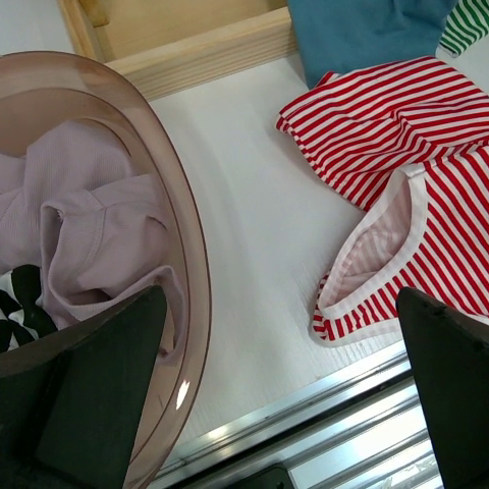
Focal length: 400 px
> The gripper needs to line up with the black-and-white striped garment at (4, 316); what side-to-side move does that take in centimeters? Tell me briefly.
For the black-and-white striped garment at (4, 316): 19.9cm left.
> Say how far the tool tip is from the lilac garment at (67, 209). I need it in centimeters. Tell me briefly.
I estimate 18.8cm.
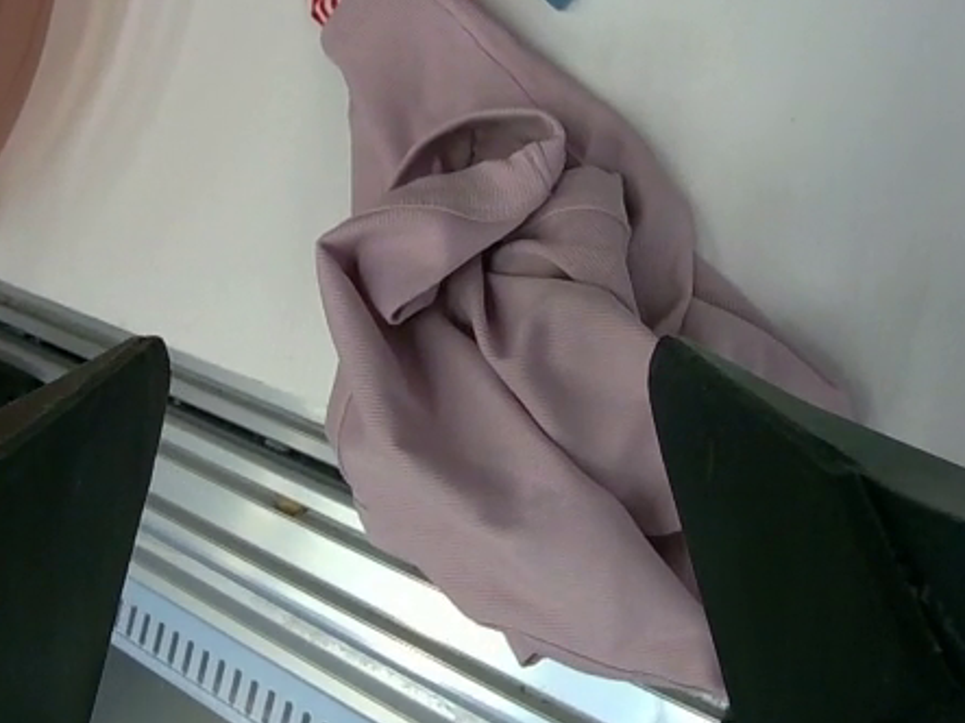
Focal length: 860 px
> The gripper needs to line up with the lilac garment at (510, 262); what side-to-side move does that take in centimeters? Tell me briefly.
For the lilac garment: 3.9cm right.
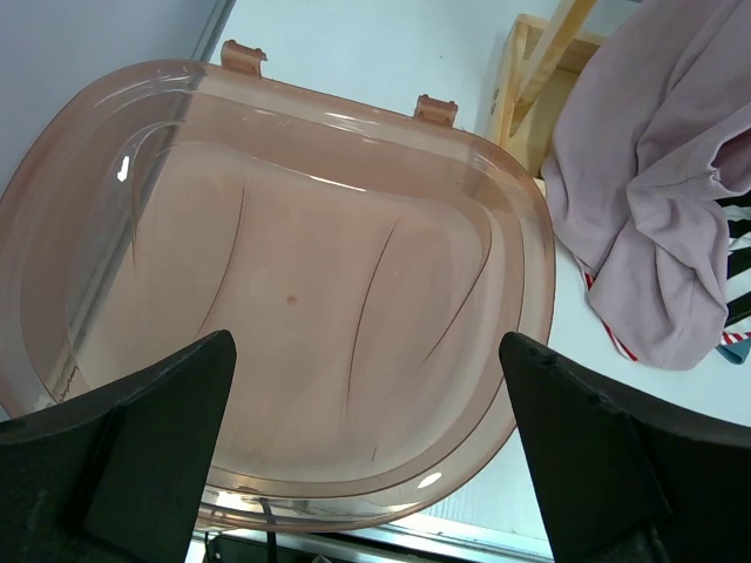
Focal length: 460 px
> The gripper needs to line up with the lilac garment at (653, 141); what side-to-side move does that take in centimeters? Tell me briefly.
For the lilac garment: 25.8cm right.
